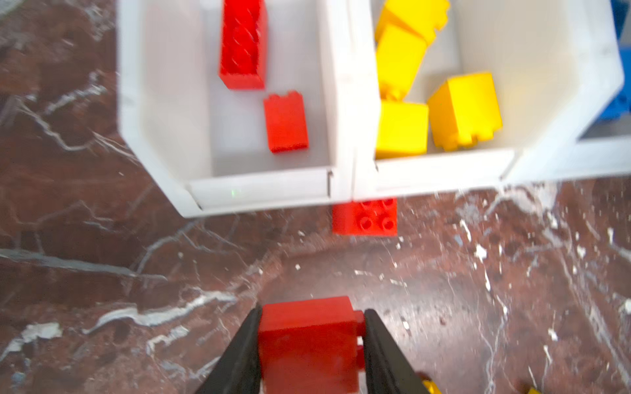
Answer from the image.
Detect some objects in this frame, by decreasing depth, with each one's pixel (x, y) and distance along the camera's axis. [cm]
- white plastic bin: [203, 142]; 17.5 cm
- yellow toy brick: [400, 53]; 15.9 cm
- yellow toy brick: [464, 111]; 15.7 cm
- yellow toy brick: [403, 131]; 15.5 cm
- white plastic bin: [554, 65]; 12.2 cm

